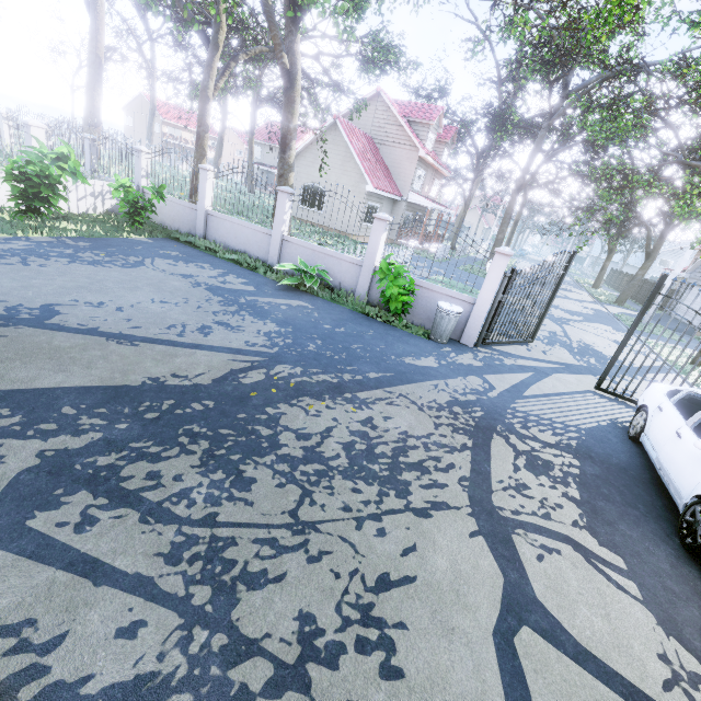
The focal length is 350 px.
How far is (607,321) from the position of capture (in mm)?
19188

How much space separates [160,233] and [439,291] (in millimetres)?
9670

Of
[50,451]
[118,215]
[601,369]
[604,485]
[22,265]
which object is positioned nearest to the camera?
[50,451]

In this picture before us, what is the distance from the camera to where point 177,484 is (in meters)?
3.37

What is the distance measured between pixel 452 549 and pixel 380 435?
5.61 feet

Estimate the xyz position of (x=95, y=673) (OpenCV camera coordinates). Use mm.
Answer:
(-1504, 1905, 2070)

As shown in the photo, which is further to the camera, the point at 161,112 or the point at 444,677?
the point at 161,112

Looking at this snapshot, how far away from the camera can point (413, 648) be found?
258 centimetres

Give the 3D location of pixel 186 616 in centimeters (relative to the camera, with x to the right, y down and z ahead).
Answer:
(-114, 184, 243)

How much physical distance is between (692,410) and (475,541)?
525 cm

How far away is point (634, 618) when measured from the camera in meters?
3.25

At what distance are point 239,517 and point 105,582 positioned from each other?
3.36 ft

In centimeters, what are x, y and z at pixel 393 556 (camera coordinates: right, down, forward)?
(40, 190, 322)

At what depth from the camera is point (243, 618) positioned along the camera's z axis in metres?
2.50

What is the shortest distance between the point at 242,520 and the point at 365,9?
57.0ft

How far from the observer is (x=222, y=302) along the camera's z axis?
26.0ft

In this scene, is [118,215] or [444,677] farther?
[118,215]

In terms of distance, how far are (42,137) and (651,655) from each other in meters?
16.3

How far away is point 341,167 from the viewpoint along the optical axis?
21.8 m

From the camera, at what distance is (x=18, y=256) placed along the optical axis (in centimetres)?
750

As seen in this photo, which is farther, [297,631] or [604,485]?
[604,485]

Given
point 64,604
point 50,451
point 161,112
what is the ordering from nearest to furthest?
point 64,604
point 50,451
point 161,112

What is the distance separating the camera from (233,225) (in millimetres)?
11906
